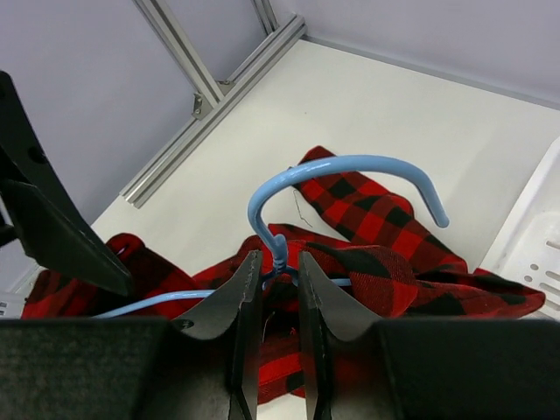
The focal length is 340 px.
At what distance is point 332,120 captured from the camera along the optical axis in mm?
704

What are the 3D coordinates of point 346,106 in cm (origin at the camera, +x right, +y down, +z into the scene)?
(13.0, -22.3, 71.1)

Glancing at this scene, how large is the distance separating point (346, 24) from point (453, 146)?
38.2cm

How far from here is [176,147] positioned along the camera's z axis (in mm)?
761

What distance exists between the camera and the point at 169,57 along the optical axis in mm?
751

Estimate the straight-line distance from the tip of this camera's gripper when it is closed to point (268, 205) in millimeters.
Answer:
506

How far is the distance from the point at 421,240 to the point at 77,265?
43.5cm

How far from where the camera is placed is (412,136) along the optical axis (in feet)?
2.062

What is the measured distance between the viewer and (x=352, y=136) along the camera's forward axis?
2.196 ft

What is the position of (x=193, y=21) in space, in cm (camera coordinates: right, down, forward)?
(-19.9, -42.7, 75.4)

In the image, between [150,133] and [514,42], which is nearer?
[514,42]

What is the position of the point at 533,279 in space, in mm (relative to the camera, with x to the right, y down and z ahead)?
(326, 86, 443)

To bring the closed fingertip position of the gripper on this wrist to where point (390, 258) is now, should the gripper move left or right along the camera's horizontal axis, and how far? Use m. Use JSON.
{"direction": "right", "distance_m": 0.058}

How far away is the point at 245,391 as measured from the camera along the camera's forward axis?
0.072 m

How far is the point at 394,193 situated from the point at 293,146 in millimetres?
239

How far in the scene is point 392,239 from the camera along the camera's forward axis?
1.657 feet

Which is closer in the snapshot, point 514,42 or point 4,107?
point 4,107

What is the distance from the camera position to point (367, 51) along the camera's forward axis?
2.528 feet

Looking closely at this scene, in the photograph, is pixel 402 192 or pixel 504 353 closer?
pixel 504 353

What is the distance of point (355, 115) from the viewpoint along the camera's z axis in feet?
2.266

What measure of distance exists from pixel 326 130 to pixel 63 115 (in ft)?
1.697

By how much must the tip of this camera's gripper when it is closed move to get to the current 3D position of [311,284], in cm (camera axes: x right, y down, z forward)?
(1.0, 0.2, -4.6)

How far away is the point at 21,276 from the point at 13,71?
1.480ft

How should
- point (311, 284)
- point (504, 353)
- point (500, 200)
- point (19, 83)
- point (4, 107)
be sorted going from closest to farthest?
point (504, 353)
point (311, 284)
point (4, 107)
point (500, 200)
point (19, 83)

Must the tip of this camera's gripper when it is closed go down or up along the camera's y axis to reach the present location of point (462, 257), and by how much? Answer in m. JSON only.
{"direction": "down", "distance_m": 0.046}

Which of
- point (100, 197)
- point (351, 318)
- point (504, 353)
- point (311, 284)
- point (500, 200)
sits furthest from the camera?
point (100, 197)

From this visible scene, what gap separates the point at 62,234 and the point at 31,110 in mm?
597
